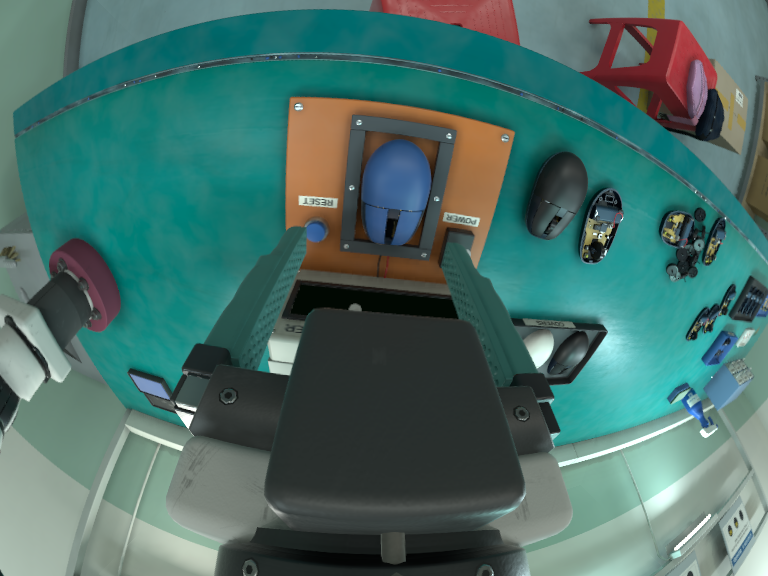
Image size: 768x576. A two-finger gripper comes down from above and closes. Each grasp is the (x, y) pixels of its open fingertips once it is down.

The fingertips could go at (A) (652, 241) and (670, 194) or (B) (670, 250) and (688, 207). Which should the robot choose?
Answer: B

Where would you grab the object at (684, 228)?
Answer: [[665, 250], [680, 202]]

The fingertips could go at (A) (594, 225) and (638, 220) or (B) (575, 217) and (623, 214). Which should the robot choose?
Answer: B

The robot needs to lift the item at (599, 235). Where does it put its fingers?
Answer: [[576, 222], [620, 229]]

